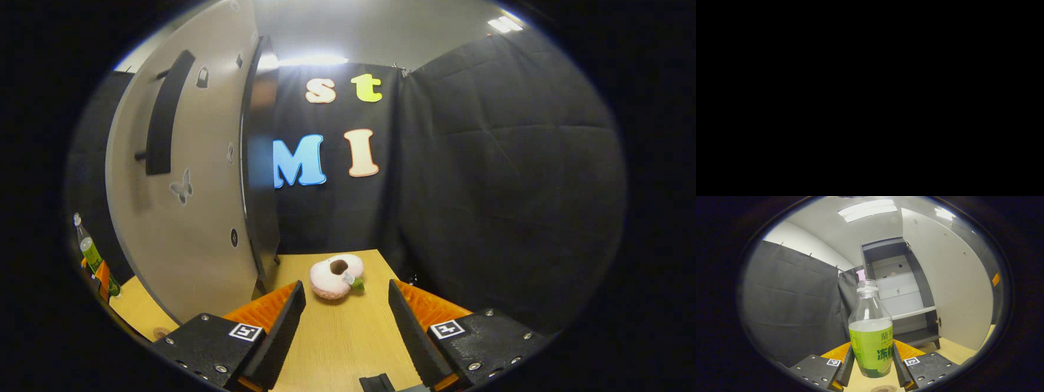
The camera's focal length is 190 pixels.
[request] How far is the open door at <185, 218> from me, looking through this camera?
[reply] 16.0 centimeters, roughly.
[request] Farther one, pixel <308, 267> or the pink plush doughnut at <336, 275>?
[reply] Pixel <308, 267> sits farther back.
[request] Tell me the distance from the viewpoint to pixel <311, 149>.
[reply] Maybe 95.1 centimeters.
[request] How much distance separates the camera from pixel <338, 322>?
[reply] The camera is 39.8 centimeters from pixel <338, 322>.
